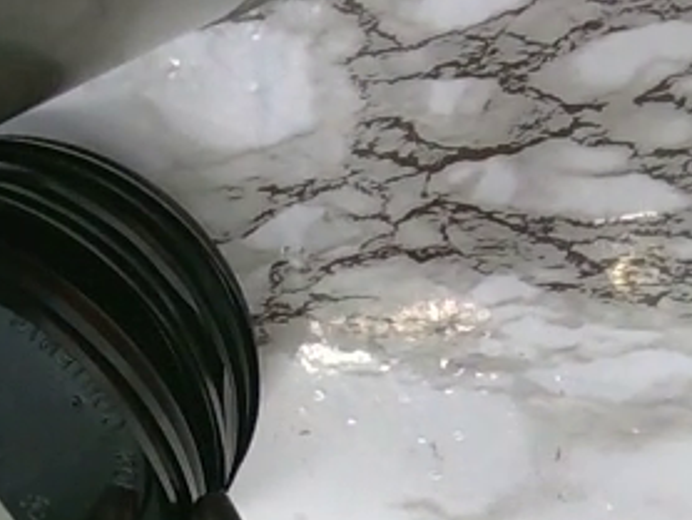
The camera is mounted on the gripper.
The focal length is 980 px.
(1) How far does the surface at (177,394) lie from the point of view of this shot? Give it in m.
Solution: 0.158
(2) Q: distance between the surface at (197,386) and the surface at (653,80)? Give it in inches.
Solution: 3.6
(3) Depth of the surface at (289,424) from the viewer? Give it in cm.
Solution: 20.5
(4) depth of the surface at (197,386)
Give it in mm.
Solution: 164
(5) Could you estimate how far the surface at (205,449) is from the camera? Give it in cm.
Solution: 16.4
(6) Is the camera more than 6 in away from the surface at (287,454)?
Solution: yep
